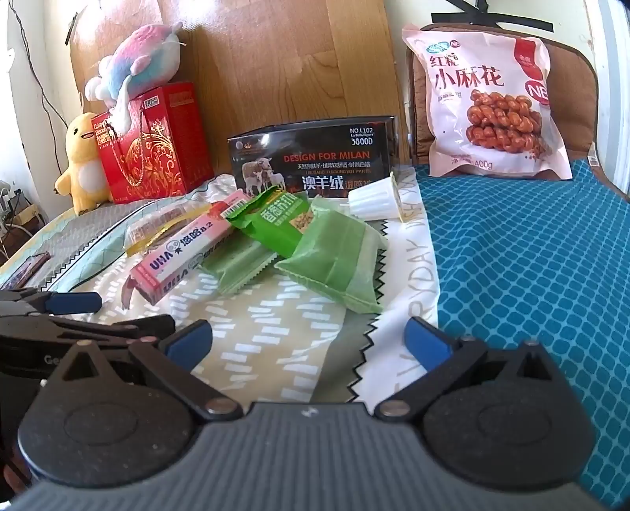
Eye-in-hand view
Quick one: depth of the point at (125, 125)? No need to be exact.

~363 millimeters

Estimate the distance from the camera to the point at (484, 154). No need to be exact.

~298 millimeters

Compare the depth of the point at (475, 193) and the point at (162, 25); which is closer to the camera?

the point at (475, 193)

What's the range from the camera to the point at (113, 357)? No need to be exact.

~71 millimeters

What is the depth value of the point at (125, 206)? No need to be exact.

~464 millimeters

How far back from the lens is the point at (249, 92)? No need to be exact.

~452 millimeters

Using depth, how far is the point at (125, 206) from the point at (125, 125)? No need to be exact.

~161 millimeters

